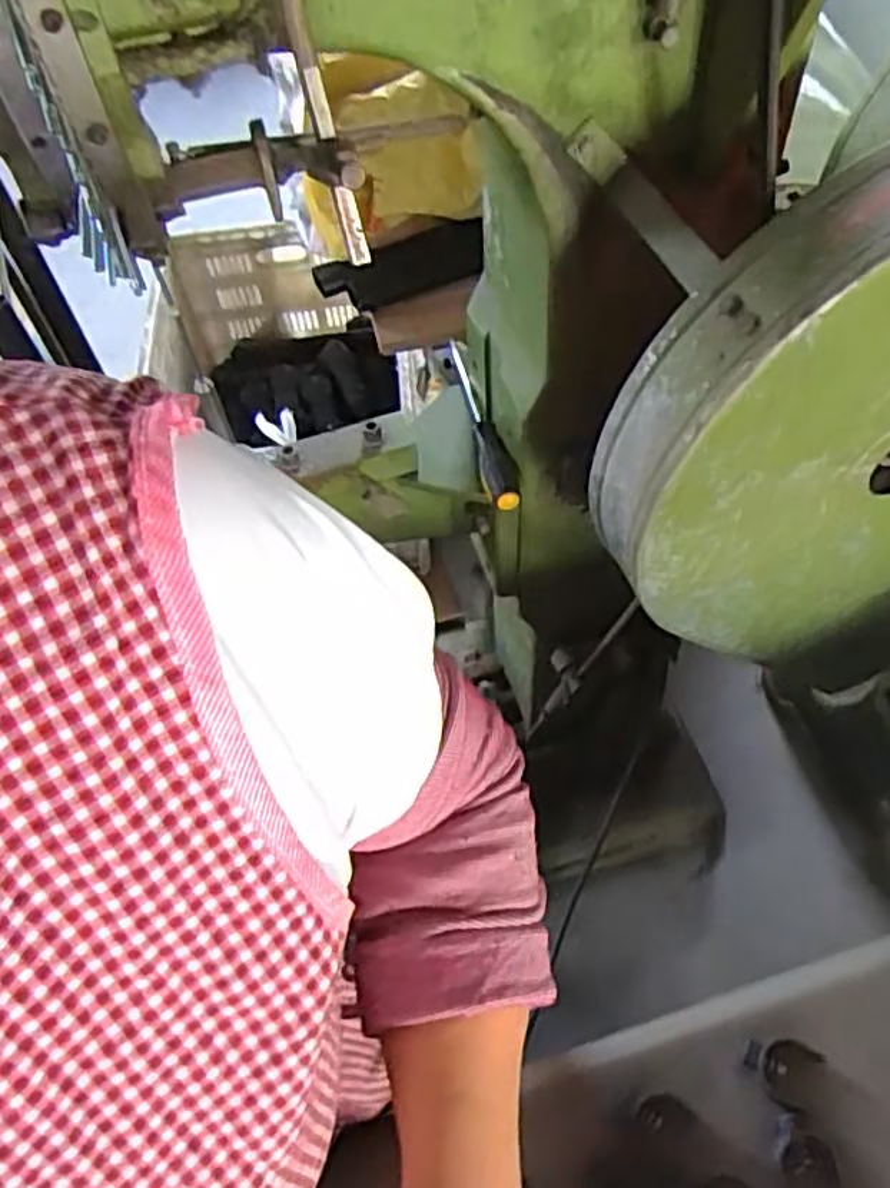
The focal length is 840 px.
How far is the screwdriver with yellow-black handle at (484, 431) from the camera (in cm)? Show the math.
Edge pixels: (456, 342), (501, 512)
Actual span ≈ 17.5 cm
Span in pixels = √((501 − 456)² + (512 − 342)²) = 176 px
Distance from the camera = focal length × actual span / span in pixels = 840 × 17.5 / 176 = 83.5 cm
